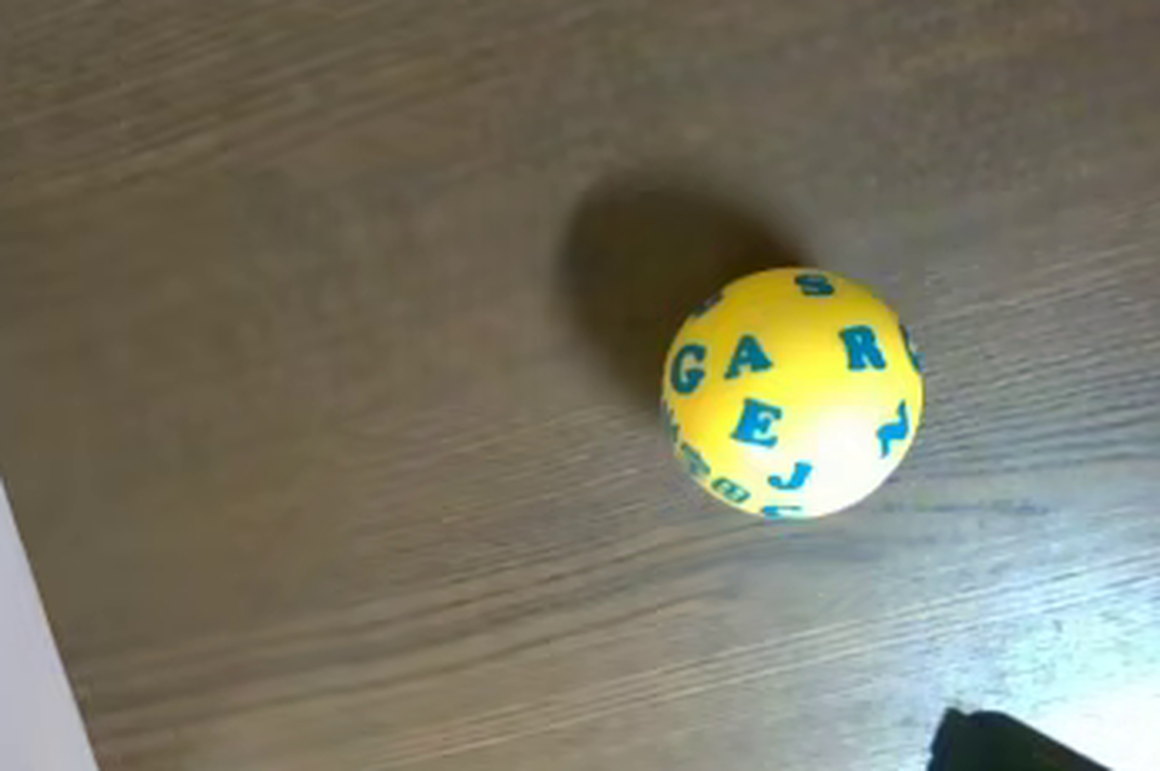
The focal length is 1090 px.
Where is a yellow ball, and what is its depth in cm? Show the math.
Position in the image: (796, 397)
Opposite edges: (665, 393), (920, 393)
Span in the image = 920 - 665 = 255 px
Physical span ≈ 6.1 cm
Distance = focal length * physical span / span in the image = 1090 * 6.1 / 255 = 26.1 cm
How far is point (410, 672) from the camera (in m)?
0.35
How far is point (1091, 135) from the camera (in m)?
0.31
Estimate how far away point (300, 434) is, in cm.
33.6
